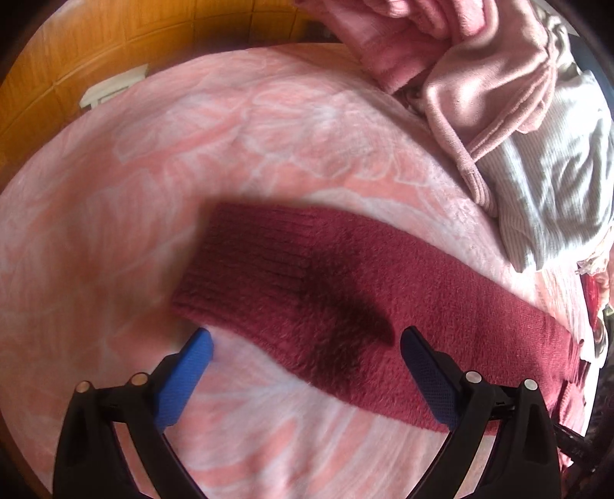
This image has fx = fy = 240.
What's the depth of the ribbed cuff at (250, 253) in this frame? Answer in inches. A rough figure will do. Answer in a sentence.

From the lens, the ribbed cuff at (250, 253) is about 5 in away.

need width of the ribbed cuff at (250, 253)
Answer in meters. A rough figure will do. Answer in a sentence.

The ribbed cuff at (250, 253) is roughly 0.06 m across.

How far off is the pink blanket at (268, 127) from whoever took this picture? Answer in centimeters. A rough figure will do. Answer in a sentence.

Along the camera's viewing axis, the pink blanket at (268, 127) is 18 cm out.

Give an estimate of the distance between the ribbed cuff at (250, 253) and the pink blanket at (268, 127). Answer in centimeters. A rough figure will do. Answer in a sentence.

distance from the ribbed cuff at (250, 253) to the pink blanket at (268, 127) is roughly 12 cm

